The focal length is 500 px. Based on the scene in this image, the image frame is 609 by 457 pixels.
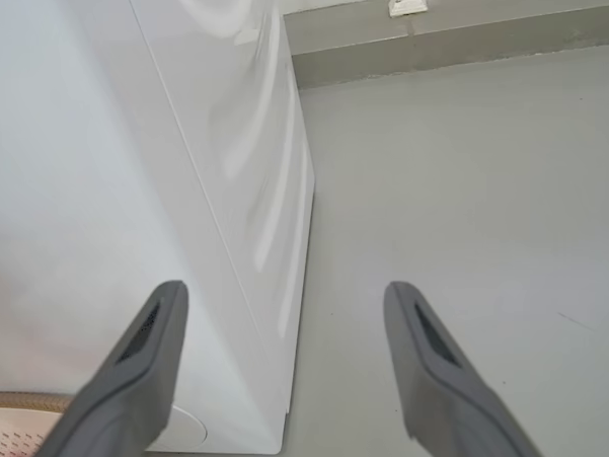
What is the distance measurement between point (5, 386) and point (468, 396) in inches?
13.52

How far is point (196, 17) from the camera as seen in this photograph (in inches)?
10.72

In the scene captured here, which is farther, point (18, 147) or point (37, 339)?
point (37, 339)

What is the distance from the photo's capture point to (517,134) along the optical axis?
25.66 inches

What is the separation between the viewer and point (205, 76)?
0.914 ft

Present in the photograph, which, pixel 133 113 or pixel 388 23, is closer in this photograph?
pixel 133 113

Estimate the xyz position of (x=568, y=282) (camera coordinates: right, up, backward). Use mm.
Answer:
(237, -49, -466)

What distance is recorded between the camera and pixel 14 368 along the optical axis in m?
0.308

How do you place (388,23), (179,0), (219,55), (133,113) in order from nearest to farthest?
(133,113), (179,0), (219,55), (388,23)

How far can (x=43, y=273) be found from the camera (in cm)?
24.7

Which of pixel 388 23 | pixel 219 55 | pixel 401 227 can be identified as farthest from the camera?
pixel 388 23

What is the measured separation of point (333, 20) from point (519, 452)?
91.6cm

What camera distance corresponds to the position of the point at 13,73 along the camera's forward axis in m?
0.177

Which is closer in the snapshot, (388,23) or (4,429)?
(4,429)

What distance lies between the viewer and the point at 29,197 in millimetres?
214

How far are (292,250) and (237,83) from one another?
187mm

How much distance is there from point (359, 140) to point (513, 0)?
362mm

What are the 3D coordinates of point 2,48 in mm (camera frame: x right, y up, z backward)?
(-105, 63, -171)

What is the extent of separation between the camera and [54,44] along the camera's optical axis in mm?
168

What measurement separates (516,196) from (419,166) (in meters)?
0.124

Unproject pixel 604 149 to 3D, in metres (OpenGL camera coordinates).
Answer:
(0.338, 0.089, -0.595)

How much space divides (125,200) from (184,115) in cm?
6.1

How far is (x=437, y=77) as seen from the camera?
798mm
